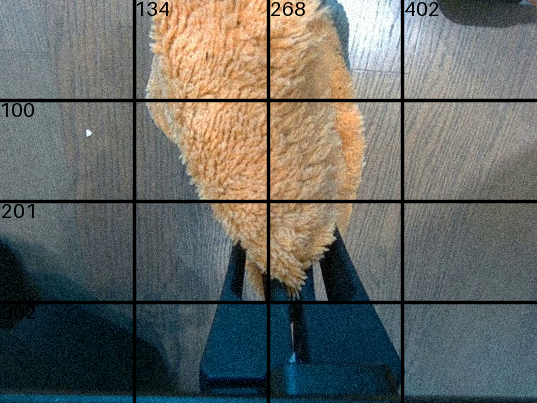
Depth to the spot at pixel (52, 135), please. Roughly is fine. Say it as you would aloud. Forty centimetres
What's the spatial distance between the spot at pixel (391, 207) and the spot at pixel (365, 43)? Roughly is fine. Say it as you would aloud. Twenty centimetres
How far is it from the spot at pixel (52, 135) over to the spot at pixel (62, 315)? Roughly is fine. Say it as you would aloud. Twenty-two centimetres
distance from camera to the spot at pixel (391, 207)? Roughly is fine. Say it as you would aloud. Forty-six centimetres
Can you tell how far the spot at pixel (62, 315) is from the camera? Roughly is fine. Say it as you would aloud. Forty-two centimetres
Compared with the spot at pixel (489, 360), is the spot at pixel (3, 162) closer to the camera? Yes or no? Yes
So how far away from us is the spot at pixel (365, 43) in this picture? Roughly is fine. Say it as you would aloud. Thirty-eight centimetres
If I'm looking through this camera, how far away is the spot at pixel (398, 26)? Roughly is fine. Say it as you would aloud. Thirty-seven centimetres
